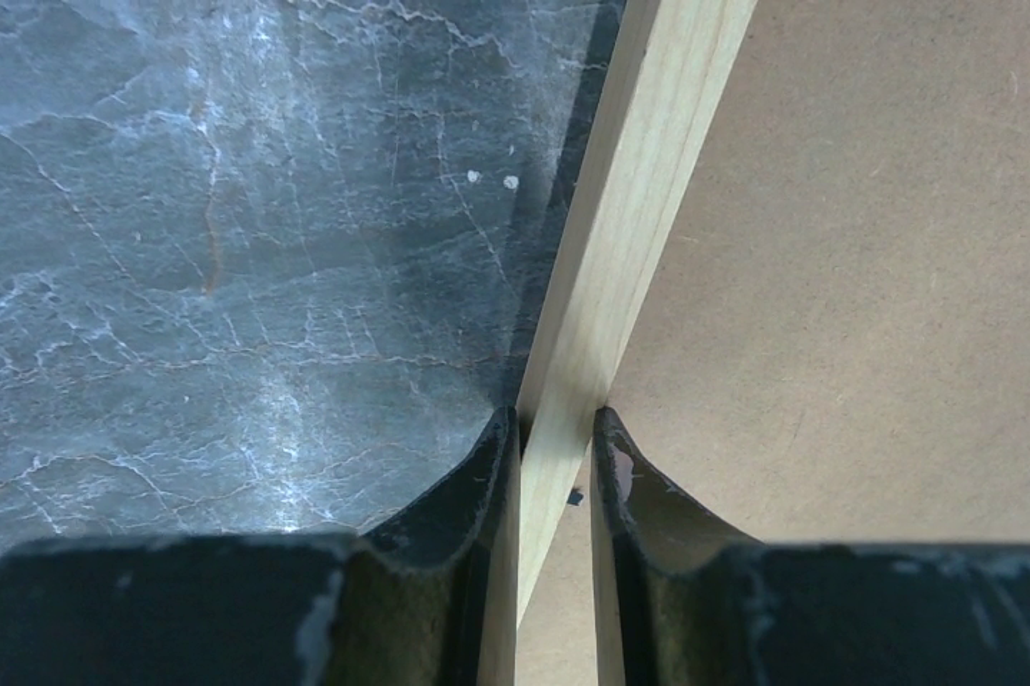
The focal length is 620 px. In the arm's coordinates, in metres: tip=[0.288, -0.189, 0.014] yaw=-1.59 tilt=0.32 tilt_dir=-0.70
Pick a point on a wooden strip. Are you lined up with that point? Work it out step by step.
Wooden strip: pixel (678, 35)
Where the gripper would land: (552, 406)
Gap right in the image ~ 0.018 m
Gap up in the image ~ 0.085 m
Image right, in the arm's axes = (cos(yaw), sin(yaw)) = (cos(-1.59), sin(-1.59)) = (-0.019, -1.000)
Image up, in the arm's axes = (-sin(yaw), cos(yaw)) = (1.000, -0.019)
Move = gap right * image right + gap up * image up = 0.018 * (-0.019, -1.000) + 0.085 * (1.000, -0.019) = (0.085, -0.020) m
Target = tip + move = (0.288, -0.189) + (0.085, -0.020) = (0.373, -0.209) m
Distance to move = sqrt(0.085**2 + (-0.020)**2) = 0.087 m
Lined up (within 0.02 m)? 0.087 >= 0.02, so no
